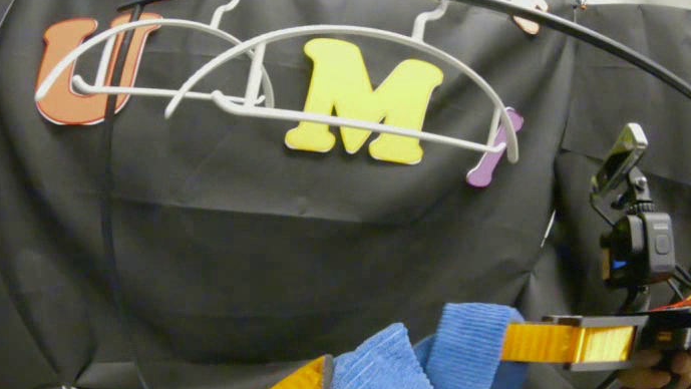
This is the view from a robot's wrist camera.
The z-distance from the camera to the blue garment near (379, 373) is 4.1 in.
The distance from the camera to the point at (356, 320) comes out to 33.0 in.
The point at (173, 163) sits 22.3 in from the camera.
The z-distance from the camera to the point at (412, 90) is 25.7 in.
The extra depth of the point at (322, 246) over the point at (246, 73) is 6.5 in.
The point at (231, 166) lies at a distance from the blue garment near (379, 373) of about 22.6 in.
